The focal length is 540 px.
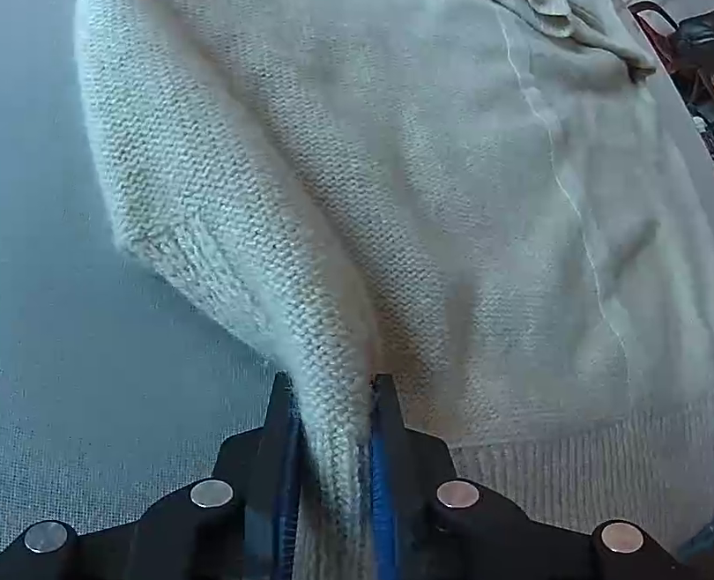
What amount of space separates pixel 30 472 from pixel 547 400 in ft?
0.49

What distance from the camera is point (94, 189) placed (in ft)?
0.38

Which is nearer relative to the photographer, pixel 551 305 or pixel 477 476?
pixel 477 476

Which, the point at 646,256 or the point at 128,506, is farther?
the point at 646,256

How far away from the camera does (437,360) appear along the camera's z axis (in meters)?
0.15

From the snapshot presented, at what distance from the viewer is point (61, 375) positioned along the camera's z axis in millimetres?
97

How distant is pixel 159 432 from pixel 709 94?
133.04 inches

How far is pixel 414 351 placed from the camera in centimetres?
14.5

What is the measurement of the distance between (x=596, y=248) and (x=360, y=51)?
131mm

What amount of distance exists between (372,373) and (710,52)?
344.0 centimetres

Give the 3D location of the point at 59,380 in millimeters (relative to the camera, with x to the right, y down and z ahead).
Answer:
(-59, 19, 96)

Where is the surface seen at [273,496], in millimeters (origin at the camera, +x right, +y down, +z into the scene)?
(-13, 32, 80)

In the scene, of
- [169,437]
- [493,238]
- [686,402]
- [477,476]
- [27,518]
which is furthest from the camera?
[686,402]

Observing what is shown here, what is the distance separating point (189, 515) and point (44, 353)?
50 mm

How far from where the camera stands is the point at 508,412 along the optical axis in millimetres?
158

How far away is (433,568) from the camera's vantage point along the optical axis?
2.71 inches

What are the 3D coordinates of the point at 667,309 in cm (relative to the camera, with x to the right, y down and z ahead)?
(15.9, 1.3, 24.8)

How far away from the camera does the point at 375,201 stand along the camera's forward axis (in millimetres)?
158

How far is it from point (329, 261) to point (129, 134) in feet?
0.18

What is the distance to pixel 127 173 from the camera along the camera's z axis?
0.367 feet

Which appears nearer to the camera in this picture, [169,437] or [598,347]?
[169,437]

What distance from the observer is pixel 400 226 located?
6.27 inches

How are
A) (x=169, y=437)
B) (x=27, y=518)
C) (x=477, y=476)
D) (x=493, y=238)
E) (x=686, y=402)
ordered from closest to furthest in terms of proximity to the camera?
(x=27, y=518), (x=169, y=437), (x=477, y=476), (x=493, y=238), (x=686, y=402)
